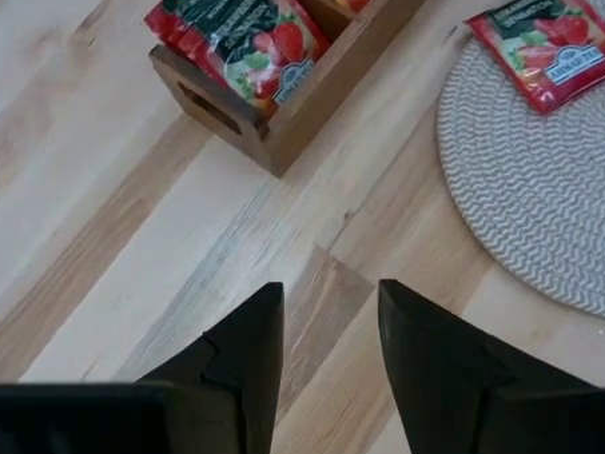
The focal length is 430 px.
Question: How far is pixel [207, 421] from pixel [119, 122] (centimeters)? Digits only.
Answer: 26.5

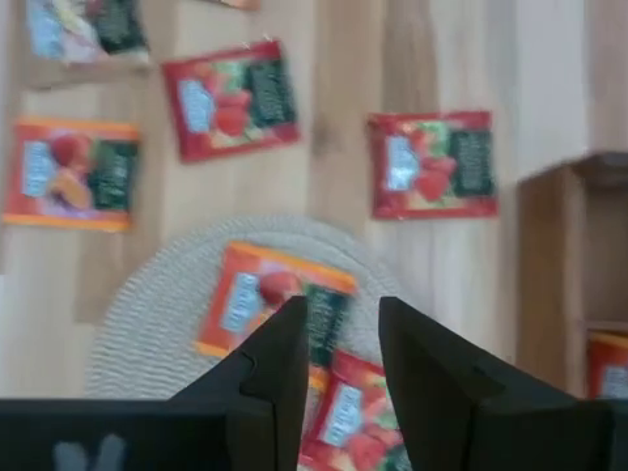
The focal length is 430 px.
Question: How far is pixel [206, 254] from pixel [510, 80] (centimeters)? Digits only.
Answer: 21.8

